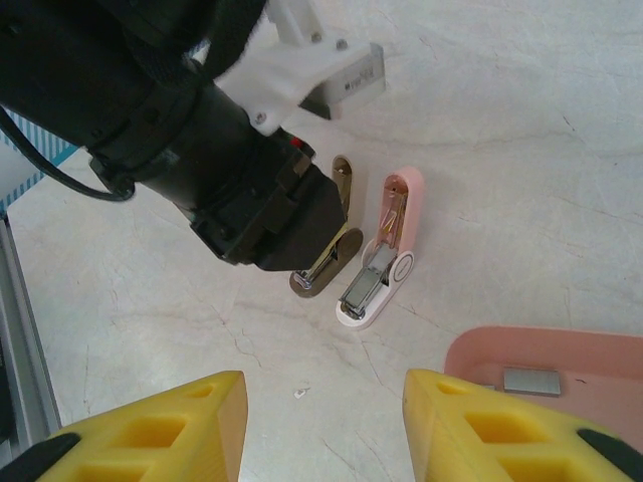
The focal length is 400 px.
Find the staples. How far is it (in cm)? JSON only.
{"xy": [532, 381], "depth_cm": 21.1}
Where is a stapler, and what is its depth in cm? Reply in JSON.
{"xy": [381, 251], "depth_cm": 27.3}
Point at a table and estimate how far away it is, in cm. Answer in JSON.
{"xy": [523, 150], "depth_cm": 30.1}
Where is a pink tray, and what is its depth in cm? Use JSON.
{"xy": [603, 346], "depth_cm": 18.4}
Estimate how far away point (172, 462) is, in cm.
5.6
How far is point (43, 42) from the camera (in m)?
0.12
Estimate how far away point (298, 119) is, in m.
0.42
